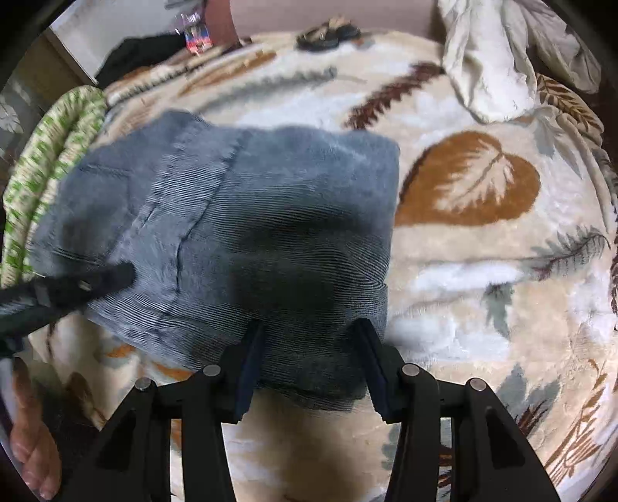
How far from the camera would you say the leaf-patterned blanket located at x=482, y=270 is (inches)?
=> 4.7 inches.
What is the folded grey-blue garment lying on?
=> The garment is lying on a cream blanket with a printed design.
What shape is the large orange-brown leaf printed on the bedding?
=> heart-shaped
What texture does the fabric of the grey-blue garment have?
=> fine ridges, like corduroy
